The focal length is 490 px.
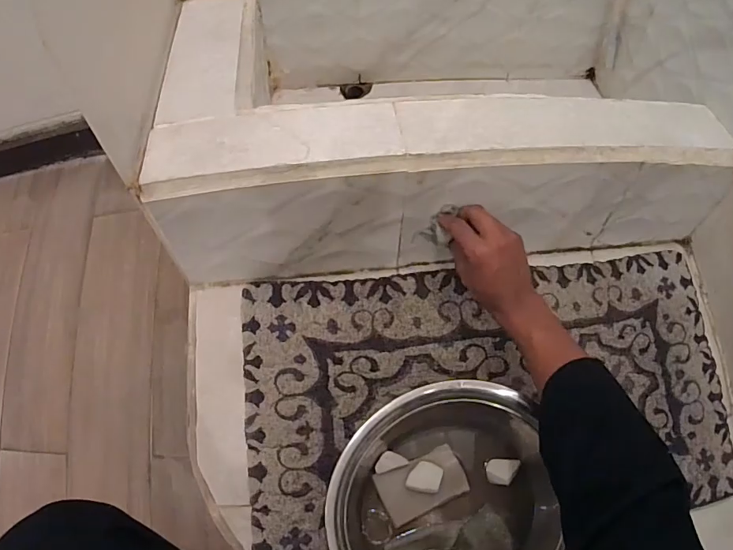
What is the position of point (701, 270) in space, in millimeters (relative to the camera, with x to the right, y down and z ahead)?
(538, -9, 640)

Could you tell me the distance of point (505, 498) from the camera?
50.9cm

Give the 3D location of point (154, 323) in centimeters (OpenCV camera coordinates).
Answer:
(-33.5, 7.7, 72.0)

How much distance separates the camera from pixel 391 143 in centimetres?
48.5

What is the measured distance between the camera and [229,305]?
2.041 ft

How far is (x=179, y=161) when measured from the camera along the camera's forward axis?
0.476 meters

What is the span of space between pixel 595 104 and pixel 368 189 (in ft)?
1.035

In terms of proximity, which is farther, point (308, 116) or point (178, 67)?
point (178, 67)

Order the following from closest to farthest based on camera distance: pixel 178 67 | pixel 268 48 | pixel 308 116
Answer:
pixel 308 116 < pixel 178 67 < pixel 268 48

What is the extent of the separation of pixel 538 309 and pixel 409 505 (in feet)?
0.826

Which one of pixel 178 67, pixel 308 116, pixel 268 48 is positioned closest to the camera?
pixel 308 116

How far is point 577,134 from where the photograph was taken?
49.8cm

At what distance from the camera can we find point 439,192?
21.00 inches

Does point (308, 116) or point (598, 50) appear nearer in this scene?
point (308, 116)

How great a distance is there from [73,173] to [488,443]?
0.912 metres

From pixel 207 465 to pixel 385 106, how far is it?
0.470 m

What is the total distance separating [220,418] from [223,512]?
4.61 inches

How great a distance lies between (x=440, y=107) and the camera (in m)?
0.519

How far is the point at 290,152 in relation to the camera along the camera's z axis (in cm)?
47.7

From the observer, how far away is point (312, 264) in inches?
24.92

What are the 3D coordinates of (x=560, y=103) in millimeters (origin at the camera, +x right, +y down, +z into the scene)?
(238, -205, 530)

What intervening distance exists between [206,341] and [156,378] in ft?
0.517

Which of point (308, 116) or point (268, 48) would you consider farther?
point (268, 48)
